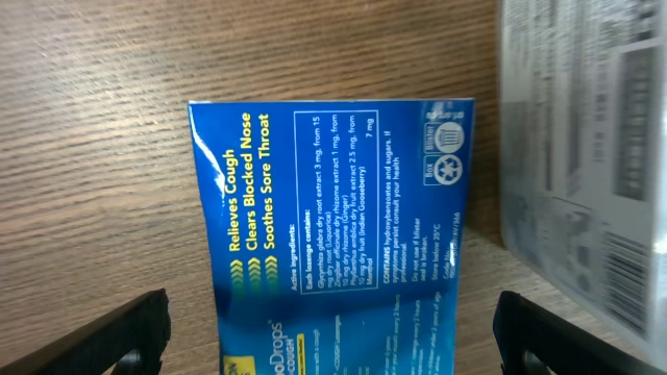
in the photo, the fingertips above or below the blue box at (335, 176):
below
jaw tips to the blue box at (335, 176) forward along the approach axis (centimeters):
2
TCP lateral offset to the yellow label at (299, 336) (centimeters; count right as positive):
-1
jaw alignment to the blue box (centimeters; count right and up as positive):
[+0, +3]
